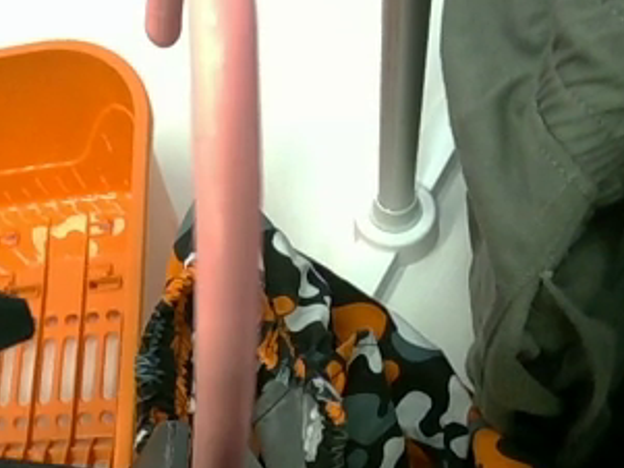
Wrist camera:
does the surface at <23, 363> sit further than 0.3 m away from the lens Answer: yep
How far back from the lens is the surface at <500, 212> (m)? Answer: ~0.224 m
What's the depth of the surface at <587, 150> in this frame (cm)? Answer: ~21.6 cm
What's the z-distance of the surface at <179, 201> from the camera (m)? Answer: ~0.638 m
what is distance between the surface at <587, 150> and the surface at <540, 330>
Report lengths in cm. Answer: ~4.9 cm
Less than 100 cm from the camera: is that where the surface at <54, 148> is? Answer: yep
